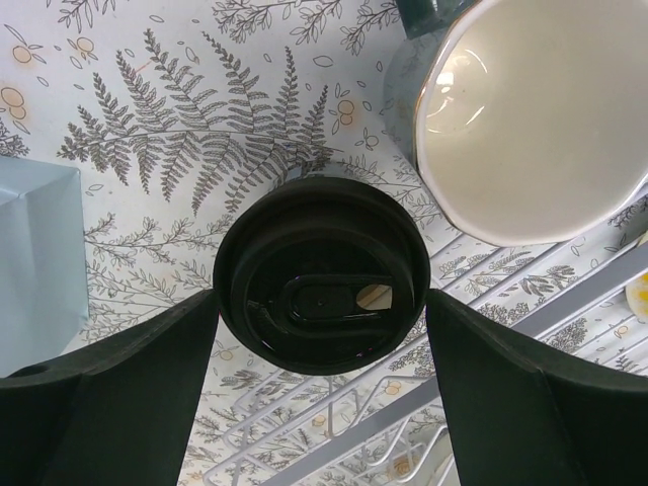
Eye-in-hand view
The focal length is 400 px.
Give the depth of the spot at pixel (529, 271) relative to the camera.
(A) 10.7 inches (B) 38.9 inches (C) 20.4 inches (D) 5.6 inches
(A)
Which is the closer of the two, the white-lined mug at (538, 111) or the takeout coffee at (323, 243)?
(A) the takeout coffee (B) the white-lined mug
(A)
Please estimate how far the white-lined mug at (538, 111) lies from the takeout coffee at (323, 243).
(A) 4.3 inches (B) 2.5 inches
(A)
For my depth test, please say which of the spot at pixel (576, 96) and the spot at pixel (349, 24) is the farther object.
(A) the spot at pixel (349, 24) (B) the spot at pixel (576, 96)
(A)
